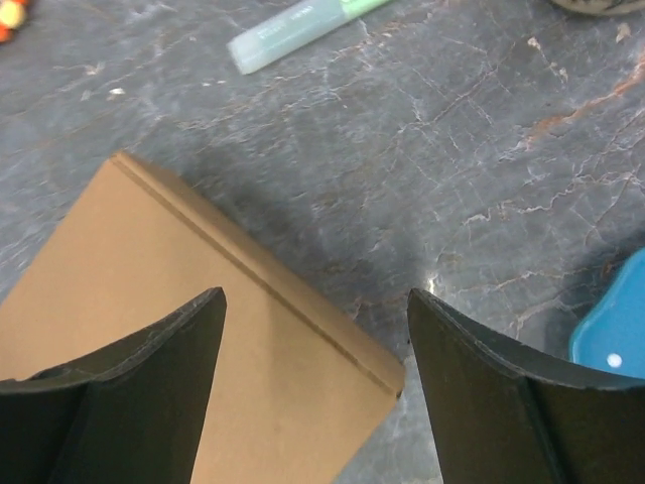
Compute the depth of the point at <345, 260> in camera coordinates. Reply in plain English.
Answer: 23.9 cm, roughly.
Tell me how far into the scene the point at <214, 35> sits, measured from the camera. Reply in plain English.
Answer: The point at <214, 35> sits about 25.7 cm away.
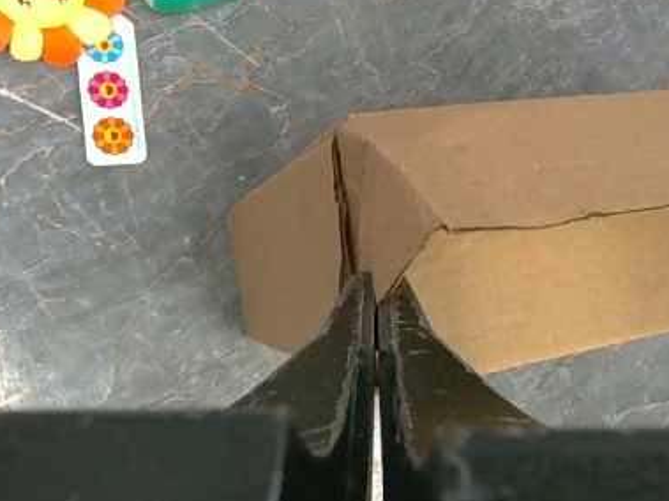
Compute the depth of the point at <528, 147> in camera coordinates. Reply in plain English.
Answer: 15.5 cm, roughly.
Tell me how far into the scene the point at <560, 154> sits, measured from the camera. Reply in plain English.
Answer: The point at <560, 154> sits about 15.4 cm away.
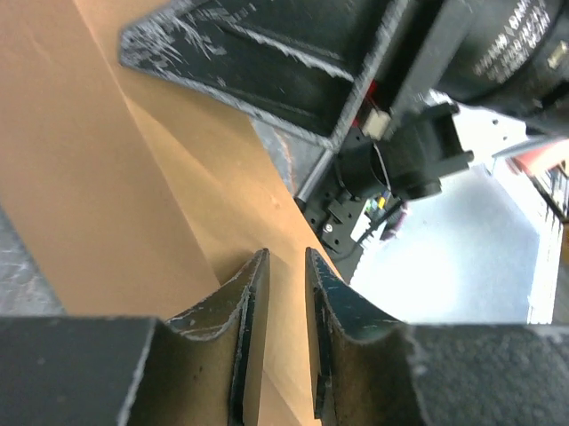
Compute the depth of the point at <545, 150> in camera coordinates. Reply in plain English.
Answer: 77.0 cm, roughly.
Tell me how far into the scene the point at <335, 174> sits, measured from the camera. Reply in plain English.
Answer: The point at <335, 174> sits about 42.4 cm away.
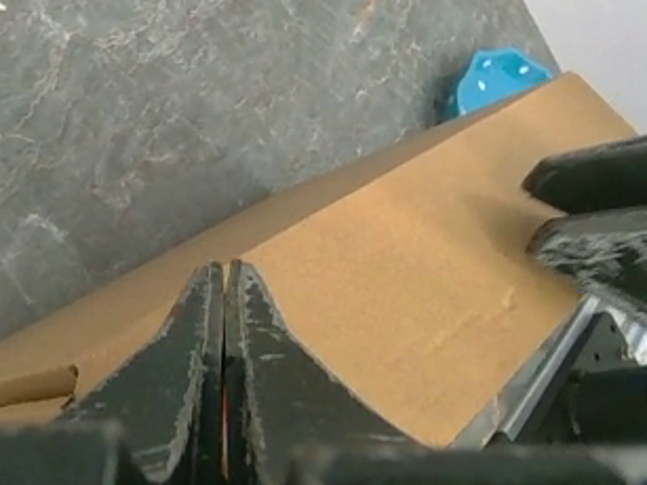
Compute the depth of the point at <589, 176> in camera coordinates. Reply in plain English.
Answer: 23.9 cm, roughly.
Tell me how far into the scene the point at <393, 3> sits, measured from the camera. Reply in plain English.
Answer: The point at <393, 3> sits about 59.8 cm away.
